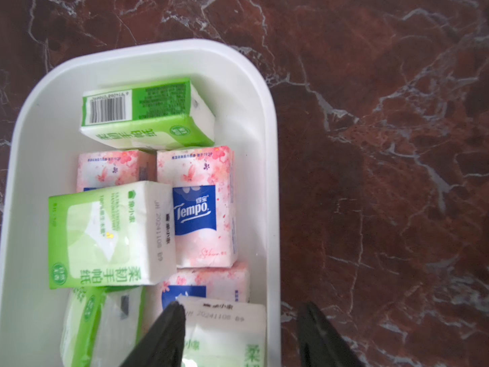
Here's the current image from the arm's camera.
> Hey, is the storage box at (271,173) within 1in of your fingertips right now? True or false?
False.
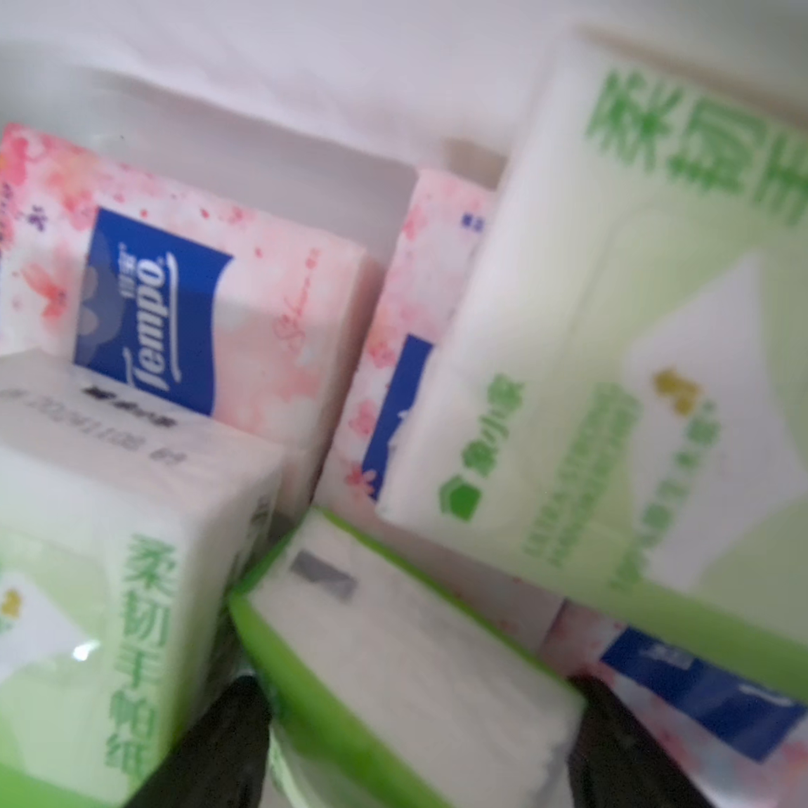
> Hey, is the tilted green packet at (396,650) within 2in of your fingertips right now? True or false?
True.
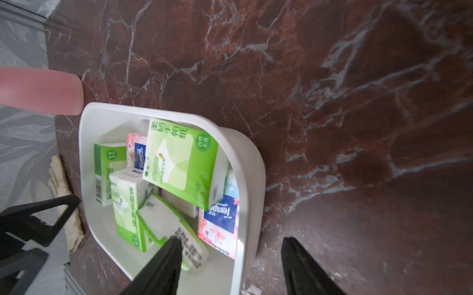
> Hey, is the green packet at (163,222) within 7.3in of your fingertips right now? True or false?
True.
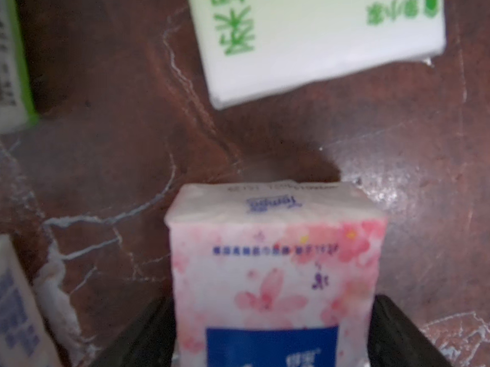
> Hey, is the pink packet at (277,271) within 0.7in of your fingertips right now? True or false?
False.
